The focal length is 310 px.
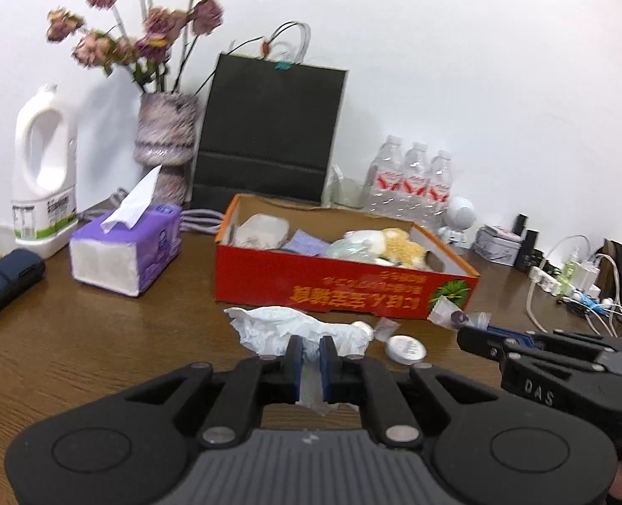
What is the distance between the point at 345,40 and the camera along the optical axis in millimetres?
573

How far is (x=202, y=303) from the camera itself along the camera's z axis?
1.078ft

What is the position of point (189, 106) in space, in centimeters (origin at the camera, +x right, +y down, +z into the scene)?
(-23.7, -28.8, 53.4)

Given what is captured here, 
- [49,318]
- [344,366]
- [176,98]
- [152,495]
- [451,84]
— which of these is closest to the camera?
[152,495]

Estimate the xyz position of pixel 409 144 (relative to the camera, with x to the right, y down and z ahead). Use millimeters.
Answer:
(225, -250, 670)

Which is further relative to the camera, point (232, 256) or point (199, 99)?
point (199, 99)

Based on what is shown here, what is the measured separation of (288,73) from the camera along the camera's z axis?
0.517m

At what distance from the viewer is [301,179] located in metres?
0.578

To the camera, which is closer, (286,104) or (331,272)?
(331,272)

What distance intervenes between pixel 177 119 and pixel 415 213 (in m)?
0.543

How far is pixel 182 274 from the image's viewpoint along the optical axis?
14.74 inches

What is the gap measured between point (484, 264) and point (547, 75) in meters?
0.590

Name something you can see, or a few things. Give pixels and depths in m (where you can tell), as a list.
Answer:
- crumpled tissue (287, 327)
- red cardboard box (338, 289): 0.342 m

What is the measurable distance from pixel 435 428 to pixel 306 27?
2.403 ft

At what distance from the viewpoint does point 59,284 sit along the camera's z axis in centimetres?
28.7

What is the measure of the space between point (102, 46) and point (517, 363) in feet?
2.182

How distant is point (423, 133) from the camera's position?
0.660m

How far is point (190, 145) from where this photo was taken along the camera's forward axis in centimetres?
57.3
